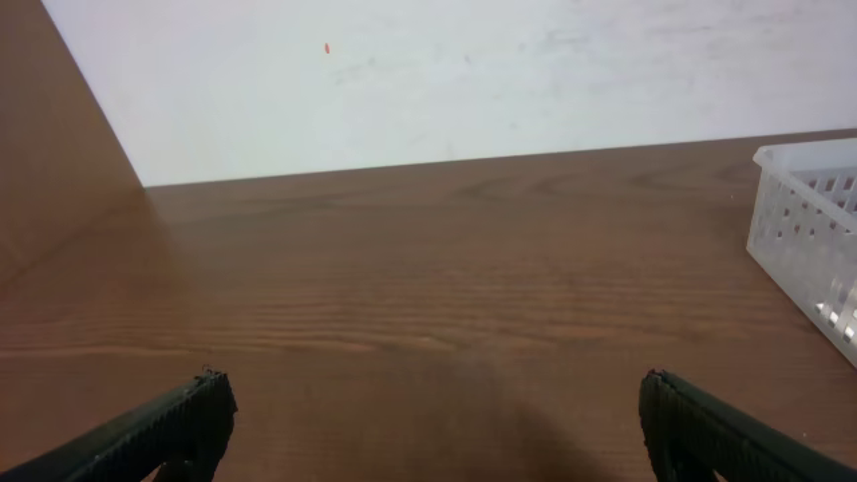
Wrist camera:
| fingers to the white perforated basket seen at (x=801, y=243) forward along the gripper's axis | 0.195 meters |
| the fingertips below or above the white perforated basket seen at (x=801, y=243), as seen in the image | below |
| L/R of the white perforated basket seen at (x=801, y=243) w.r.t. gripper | right |
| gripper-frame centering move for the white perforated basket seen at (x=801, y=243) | 0.255 meters to the right / 0.059 meters down |
